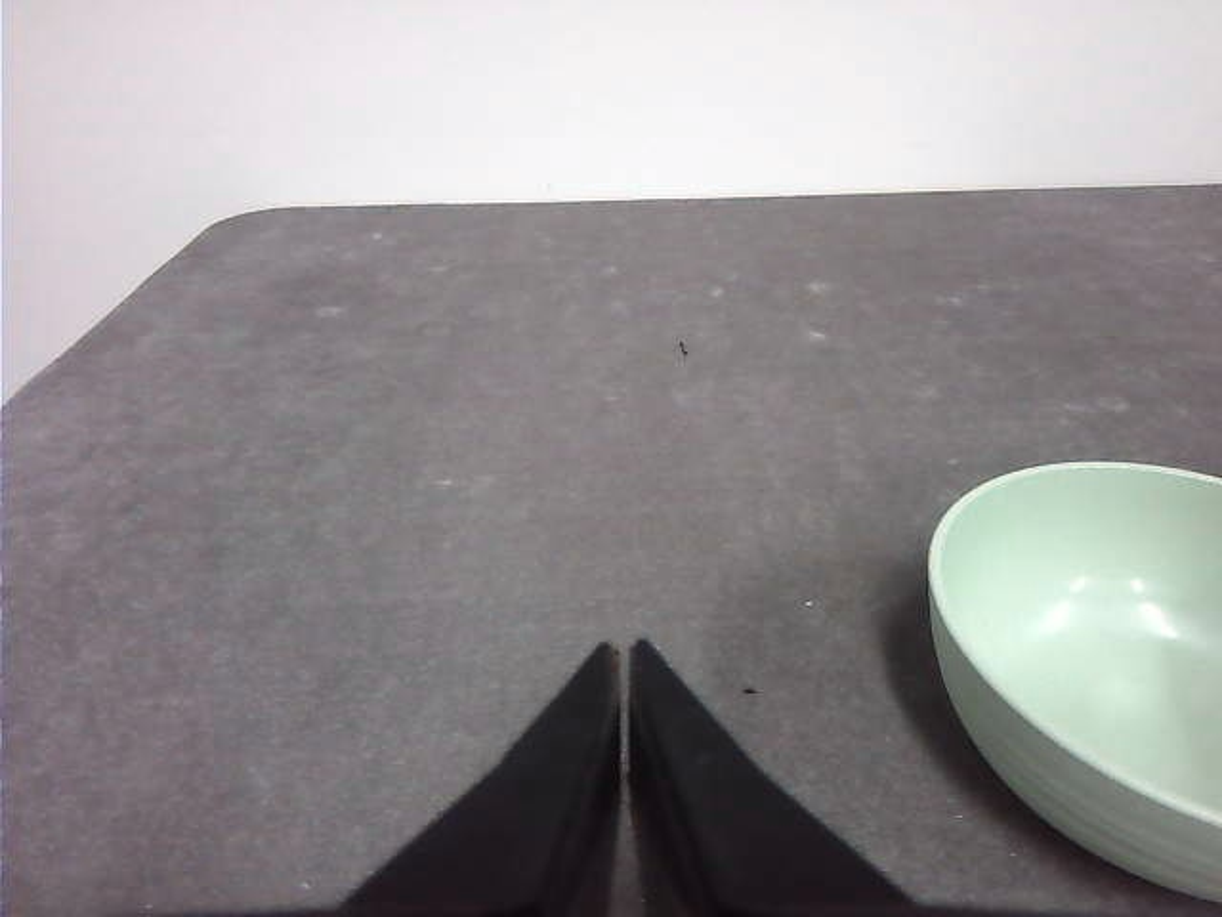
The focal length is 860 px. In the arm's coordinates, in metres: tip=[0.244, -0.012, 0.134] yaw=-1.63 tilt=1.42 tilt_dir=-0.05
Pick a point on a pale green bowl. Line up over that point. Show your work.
Pale green bowl: at (1075, 574)
Where the gripper would land: below the picture
Gap right in the picture ≈ 0.143 m
Gap up in the picture ≈ 0.138 m
Picture right, in the arm's axes = (cos(yaw), sin(yaw)) = (cos(-1.63), sin(-1.63)) = (-0.059, -0.998)
Picture up, in the arm's axes = (-sin(yaw), cos(yaw)) = (0.998, -0.059)
Move = gap right × picture right + gap up × picture up = 0.143 × (-0.059, -0.998) + 0.138 × (0.998, -0.059) = (0.129, -0.151) m
Goal = tip + move = (0.244, -0.012) + (0.129, -0.151) = (0.373, -0.163) m
Length of the move = √(0.129² + (-0.151)²) = 0.199 m
Lined up already (within 0.02 m)? 0.199 ≥ 0.02, so no
